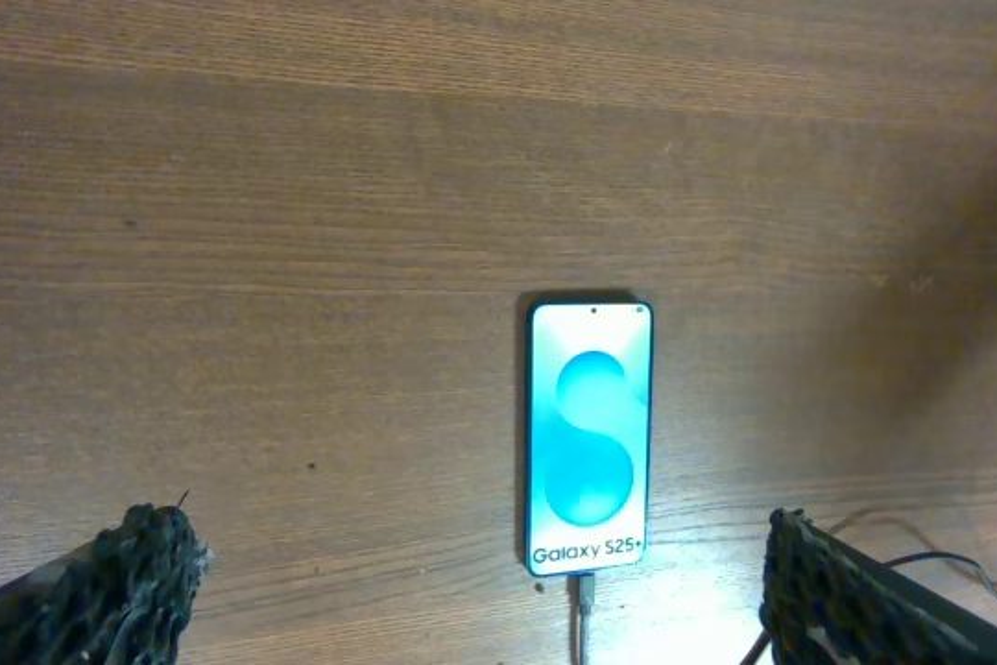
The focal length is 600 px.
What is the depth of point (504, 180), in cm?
32.5
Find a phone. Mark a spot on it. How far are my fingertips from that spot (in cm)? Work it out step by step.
Where the fingertips would meet: pixel (485, 546), depth ≈ 9.5 cm
Phone: pixel (591, 338), depth ≈ 33.7 cm
Forward = object depth - fingertip depth = 33.7 - 9.5 = 24.2 cm
Right of the fingertips ≈ 5.7 cm
Down from the fingertips ≈ -3.1 cm
Straight-line distance = √(forward² + right² + down²) = √(24.2² + 5.7² + (-3.1)²) = 25.1 cm
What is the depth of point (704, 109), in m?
0.355
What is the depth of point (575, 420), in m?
0.339
